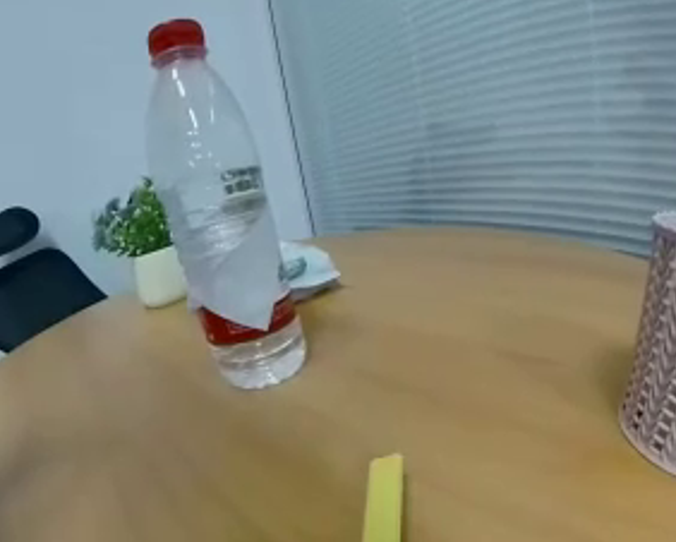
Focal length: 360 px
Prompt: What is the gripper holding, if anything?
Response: No gripper can be seen in the photo, so nothing is seen being held.

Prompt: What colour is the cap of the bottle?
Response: Red

Prompt: From where this photo was taken, how far away is the spot seen at [379, 528]? Measure in centimeters. Say it as you would aloud.
Response: ten centimetres

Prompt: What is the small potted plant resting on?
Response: The small potted plant is on the wooden table.

